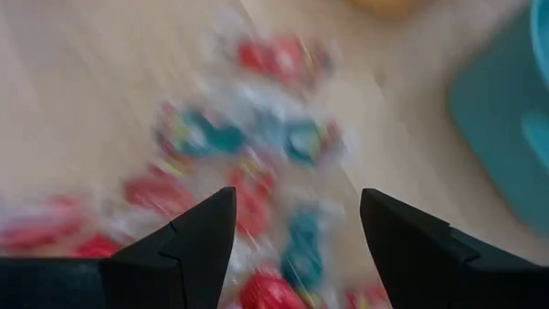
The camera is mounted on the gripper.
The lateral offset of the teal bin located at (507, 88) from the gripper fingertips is 8.8 centimetres right.
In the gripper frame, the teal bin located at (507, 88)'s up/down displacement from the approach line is 3.6 centimetres up.
